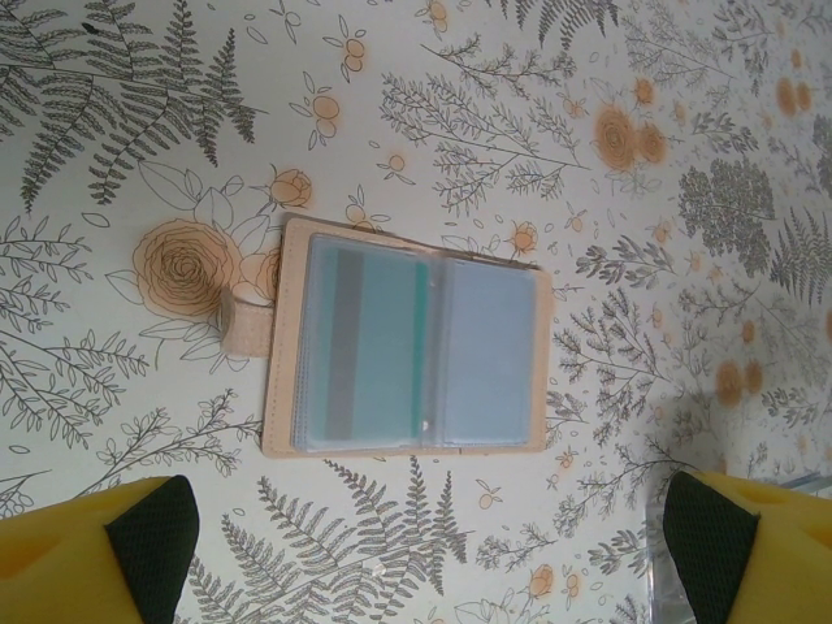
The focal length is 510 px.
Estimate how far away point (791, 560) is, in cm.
6.3
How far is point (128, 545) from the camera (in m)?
0.074
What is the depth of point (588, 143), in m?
0.336
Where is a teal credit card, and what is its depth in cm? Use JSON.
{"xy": [377, 358], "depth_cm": 23.8}
